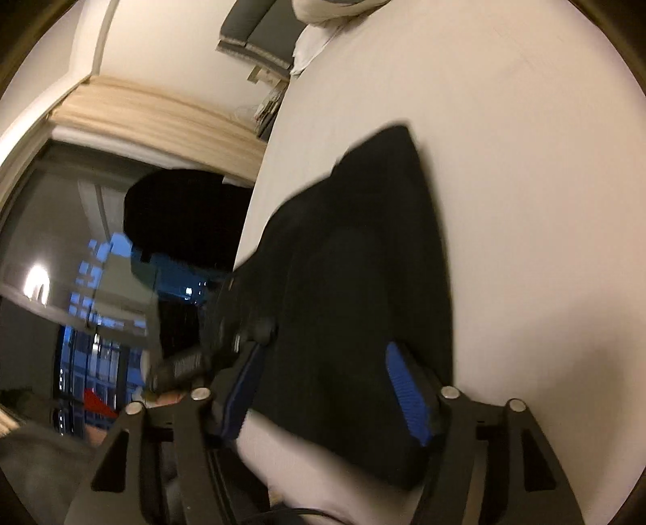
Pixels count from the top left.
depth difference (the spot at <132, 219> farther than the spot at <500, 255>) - 0.94 m
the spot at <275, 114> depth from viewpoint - 1.64 m
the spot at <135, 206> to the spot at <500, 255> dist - 1.57 m
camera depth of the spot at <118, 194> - 1.39 m
